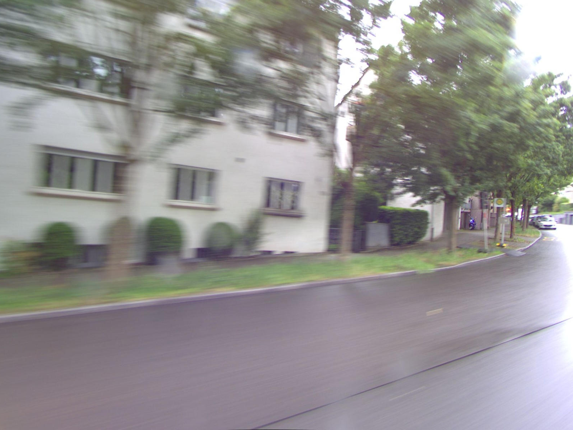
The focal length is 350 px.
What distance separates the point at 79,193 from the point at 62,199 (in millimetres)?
492

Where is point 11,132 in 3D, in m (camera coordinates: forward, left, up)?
(9.51, 7.62, 2.21)

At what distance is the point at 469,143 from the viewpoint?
40.7 feet

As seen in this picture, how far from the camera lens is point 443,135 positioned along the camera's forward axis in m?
12.3

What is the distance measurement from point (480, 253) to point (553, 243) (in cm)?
1026

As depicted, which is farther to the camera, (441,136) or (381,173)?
(381,173)

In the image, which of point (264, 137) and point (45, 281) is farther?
point (264, 137)

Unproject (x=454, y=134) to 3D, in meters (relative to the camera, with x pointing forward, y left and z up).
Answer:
(11.94, -5.58, 2.56)

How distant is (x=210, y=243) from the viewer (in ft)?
38.4

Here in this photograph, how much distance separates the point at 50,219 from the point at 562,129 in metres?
21.8

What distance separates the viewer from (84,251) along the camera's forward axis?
35.3ft

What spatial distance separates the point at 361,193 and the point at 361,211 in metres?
0.86

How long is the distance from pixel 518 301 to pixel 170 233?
9011 millimetres

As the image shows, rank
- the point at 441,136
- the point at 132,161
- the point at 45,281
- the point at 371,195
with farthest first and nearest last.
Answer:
the point at 371,195 → the point at 441,136 → the point at 45,281 → the point at 132,161

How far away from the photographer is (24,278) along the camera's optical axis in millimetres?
8166

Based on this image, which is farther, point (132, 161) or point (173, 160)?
point (173, 160)

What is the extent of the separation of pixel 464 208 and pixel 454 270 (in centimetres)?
2648

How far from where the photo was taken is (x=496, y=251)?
16237 millimetres

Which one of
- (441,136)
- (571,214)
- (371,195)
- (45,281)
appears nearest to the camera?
(45,281)

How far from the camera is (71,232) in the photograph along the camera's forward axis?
31.1 feet

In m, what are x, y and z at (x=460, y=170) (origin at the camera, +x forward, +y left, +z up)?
(16.10, -7.75, 1.94)

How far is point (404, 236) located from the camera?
61.9 feet

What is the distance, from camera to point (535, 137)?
582 inches
